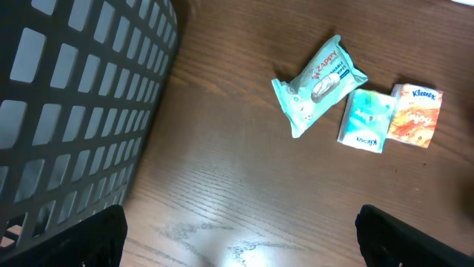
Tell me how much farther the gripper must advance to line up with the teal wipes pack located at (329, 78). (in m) 0.226 m
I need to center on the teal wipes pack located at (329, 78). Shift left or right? Right
